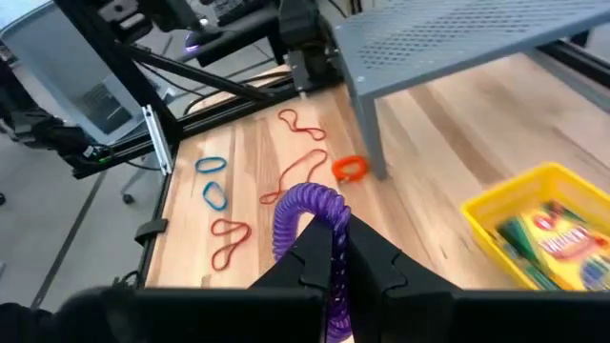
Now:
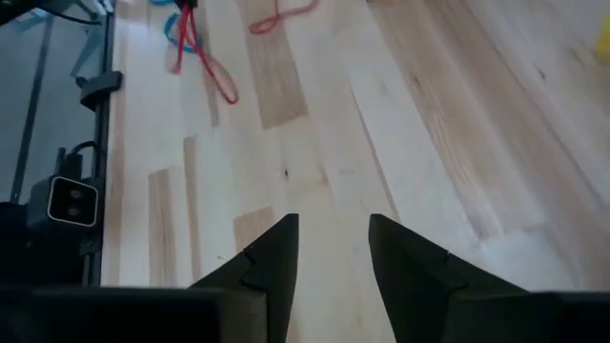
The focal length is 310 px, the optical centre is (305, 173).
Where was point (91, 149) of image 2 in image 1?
[134, 276]
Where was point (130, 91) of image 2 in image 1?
[171, 234]
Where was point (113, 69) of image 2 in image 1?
[163, 216]
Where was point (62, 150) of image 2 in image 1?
[116, 278]
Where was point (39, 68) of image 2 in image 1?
[96, 184]
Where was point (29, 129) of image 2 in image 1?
[71, 236]
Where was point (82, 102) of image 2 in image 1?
[135, 238]
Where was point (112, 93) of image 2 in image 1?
[159, 233]
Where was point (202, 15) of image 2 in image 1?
[230, 185]
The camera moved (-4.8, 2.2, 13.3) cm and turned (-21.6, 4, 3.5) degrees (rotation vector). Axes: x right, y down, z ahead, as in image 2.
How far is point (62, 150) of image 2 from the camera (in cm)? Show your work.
In image 1: (116, 278)
Lens distortion: small
With the camera's turn undone = (116, 278) rotated by (21.6, -4, -3.5) degrees = (101, 171)
Shift in x = 101 − 62 = 39 px
Pixels from centre = 101 − 305 = -204 px
Depth = (focal length × move right − pixels from centre × move ahead) ÷ shift = (310 × (-4.8) − (-204) × 13.3) ÷ 39 = (-1488 − (-2713.2)) ÷ 39 = 1225.2 ÷ 39 = 31.4 cm
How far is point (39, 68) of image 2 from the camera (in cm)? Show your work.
In image 1: (96, 184)
Lens distortion: small
With the camera's turn undone = (96, 184) rotated by (21.6, -4, -3.5) degrees = (48, 76)
Shift in x = 48 − 39 = 9 px, too small to triangulate
Depth by eye ≈ 205.9 cm
